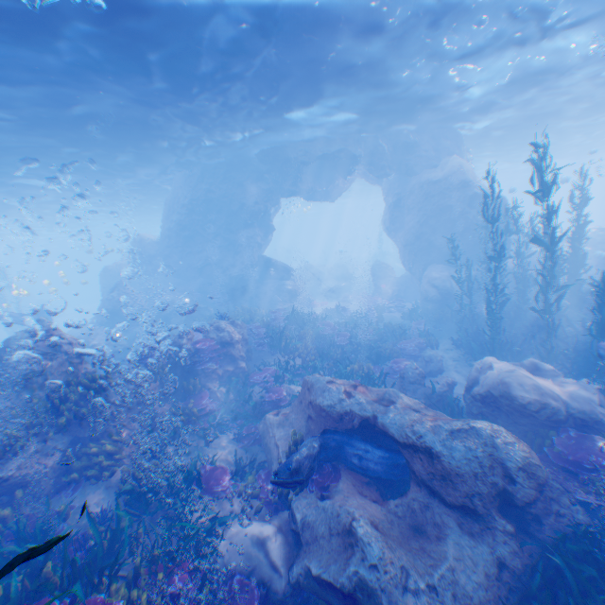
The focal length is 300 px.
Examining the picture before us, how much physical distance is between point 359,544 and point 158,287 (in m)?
25.1

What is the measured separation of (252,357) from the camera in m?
14.2

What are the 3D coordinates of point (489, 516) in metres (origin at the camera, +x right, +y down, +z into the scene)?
(3.54, 4.06, 5.73)

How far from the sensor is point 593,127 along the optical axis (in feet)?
87.5

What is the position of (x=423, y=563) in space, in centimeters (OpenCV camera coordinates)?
(209, 454, 525)

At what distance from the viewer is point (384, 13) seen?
9.46 meters

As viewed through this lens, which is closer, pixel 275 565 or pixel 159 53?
pixel 275 565

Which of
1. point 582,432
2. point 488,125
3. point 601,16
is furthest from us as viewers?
point 488,125

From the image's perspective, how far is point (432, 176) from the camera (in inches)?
814

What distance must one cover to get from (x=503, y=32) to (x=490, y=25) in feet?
3.34

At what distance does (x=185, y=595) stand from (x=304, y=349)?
33.0 feet

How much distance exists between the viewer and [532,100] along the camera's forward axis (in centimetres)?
1845

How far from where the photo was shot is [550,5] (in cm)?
1009

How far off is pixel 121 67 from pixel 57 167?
1283 centimetres

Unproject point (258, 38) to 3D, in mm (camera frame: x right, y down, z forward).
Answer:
(-1427, -8577, 9820)

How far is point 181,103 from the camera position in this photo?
43.6ft

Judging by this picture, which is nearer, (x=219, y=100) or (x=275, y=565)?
(x=275, y=565)

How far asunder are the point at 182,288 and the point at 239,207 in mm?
8378

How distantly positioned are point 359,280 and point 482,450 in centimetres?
3313

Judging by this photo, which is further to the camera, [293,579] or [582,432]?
[582,432]

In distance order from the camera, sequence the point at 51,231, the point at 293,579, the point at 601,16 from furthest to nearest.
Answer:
the point at 51,231 > the point at 601,16 > the point at 293,579

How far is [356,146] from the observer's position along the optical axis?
20609 mm

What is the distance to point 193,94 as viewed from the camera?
12641 millimetres
